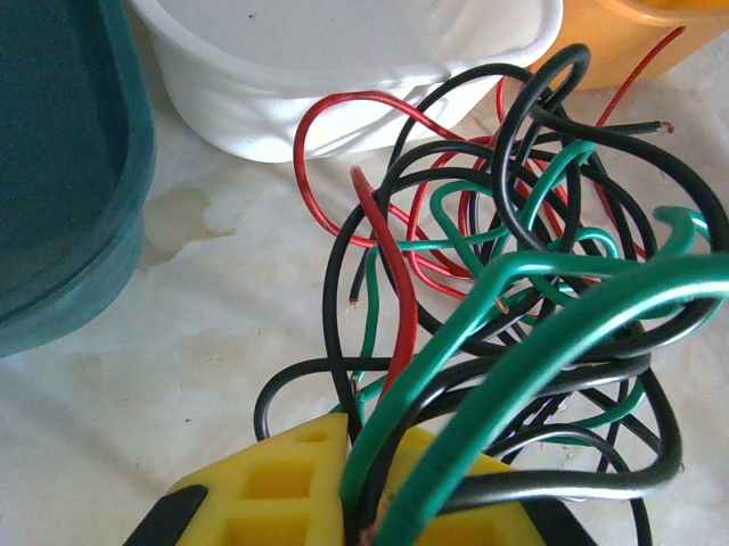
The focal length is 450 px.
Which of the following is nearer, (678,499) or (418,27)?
(678,499)

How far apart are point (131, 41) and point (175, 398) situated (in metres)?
0.109

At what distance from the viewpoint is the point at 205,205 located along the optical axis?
17.7 centimetres

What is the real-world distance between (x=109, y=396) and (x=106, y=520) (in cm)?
3.7

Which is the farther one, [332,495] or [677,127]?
[677,127]

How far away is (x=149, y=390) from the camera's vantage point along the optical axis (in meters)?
0.150

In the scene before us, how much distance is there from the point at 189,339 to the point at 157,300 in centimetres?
1.8

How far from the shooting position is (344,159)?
20.1 centimetres

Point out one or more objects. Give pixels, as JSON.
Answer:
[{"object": "cables", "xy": [547, 271]}]

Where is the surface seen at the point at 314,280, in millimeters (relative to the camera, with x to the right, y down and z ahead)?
(-17, 1, 179)

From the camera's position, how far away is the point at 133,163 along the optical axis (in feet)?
0.347

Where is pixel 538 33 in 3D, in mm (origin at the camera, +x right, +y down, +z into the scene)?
(71, -95, 173)

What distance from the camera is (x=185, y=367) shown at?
0.511 feet

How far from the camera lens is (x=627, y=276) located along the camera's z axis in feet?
0.160

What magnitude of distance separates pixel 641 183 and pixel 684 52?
0.080 m

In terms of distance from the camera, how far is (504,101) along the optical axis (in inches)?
9.00

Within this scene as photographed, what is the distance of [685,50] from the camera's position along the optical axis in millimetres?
250

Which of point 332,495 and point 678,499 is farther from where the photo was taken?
point 678,499
